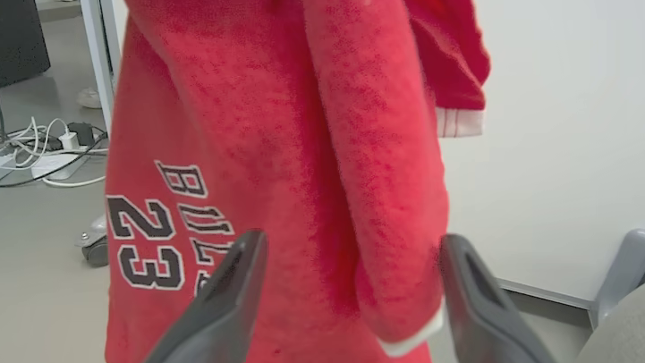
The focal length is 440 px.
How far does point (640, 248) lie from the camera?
0.649m

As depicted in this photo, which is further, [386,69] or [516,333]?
[386,69]

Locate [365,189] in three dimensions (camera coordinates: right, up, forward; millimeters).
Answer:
(10, -2, 101)

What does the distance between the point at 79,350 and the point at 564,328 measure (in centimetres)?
85.6

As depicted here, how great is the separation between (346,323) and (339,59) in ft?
0.250

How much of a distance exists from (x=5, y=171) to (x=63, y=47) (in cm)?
146.7

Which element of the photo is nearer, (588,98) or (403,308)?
(403,308)

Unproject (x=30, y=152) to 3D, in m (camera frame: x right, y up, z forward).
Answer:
(-0.822, 0.080, 1.289)

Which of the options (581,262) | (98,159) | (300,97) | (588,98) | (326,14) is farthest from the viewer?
(98,159)

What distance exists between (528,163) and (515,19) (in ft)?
0.704

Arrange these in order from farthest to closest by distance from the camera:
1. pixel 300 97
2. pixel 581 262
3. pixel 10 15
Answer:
pixel 10 15, pixel 581 262, pixel 300 97

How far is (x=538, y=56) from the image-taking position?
0.604 m

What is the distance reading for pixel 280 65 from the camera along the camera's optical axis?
0.381ft

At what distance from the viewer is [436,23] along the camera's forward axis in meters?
0.121

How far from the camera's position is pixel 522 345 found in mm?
67

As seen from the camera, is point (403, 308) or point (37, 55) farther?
point (37, 55)

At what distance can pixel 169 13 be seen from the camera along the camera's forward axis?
11.9 centimetres

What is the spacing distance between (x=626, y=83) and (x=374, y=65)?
25.04 inches

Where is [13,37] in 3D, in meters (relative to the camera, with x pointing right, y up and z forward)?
(-1.272, 0.590, 1.917)

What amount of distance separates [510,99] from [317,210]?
604mm

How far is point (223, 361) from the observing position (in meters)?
0.077

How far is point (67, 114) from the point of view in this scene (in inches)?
64.58

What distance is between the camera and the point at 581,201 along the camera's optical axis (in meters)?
0.662
